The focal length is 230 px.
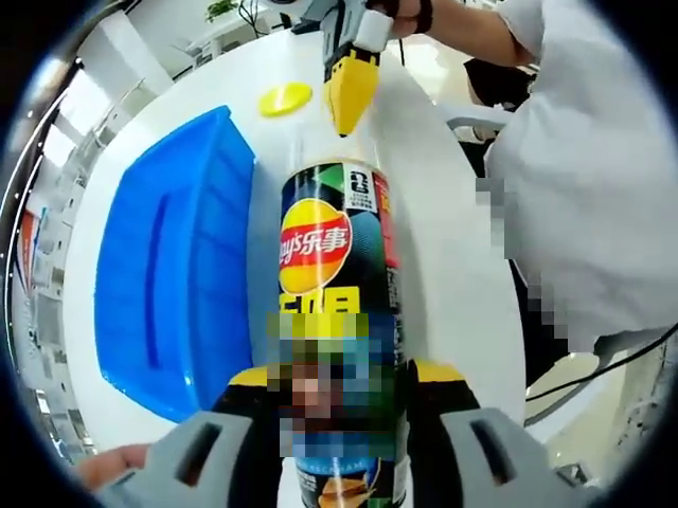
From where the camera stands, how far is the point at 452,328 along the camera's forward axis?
0.448 ft

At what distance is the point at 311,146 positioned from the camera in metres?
0.194

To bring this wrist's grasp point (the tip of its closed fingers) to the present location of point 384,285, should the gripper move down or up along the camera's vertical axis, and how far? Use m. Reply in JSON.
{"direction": "up", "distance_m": 0.039}

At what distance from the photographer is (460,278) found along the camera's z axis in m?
0.145

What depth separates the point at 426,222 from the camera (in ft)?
0.521

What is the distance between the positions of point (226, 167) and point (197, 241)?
0.071 metres

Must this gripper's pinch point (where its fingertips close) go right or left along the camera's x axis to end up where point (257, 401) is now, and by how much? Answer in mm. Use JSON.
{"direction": "left", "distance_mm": 31}

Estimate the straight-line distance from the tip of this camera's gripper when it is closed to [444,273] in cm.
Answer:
8.6

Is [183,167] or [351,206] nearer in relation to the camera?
[351,206]

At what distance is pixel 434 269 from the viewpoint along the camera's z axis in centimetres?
14.9

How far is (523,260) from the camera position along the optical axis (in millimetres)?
181

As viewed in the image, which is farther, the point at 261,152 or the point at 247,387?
the point at 261,152

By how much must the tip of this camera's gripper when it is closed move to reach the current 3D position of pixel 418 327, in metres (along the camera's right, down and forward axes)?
(0.052, -0.003, 0.016)

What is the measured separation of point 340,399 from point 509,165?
10.28 inches

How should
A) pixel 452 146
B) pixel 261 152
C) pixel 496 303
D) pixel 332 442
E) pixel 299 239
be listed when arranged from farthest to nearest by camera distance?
pixel 261 152 > pixel 452 146 > pixel 496 303 > pixel 299 239 > pixel 332 442

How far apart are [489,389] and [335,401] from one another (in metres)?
0.128

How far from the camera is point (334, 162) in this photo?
10.7cm

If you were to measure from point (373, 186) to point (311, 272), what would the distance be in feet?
0.174

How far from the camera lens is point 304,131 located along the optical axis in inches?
7.95

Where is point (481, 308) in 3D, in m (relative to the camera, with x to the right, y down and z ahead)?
(0.098, 0.037, 0.136)

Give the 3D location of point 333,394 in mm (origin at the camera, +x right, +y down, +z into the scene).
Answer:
(-5, 52, 73)

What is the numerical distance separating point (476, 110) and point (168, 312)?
54.4 cm

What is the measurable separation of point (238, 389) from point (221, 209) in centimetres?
11.7

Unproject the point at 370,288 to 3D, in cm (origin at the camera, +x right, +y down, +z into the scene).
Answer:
(1.0, 1.3, 9.1)

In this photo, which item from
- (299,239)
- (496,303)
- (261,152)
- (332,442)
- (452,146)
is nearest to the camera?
(332,442)

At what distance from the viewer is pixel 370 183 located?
0.108 m

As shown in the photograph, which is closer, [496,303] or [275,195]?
[496,303]
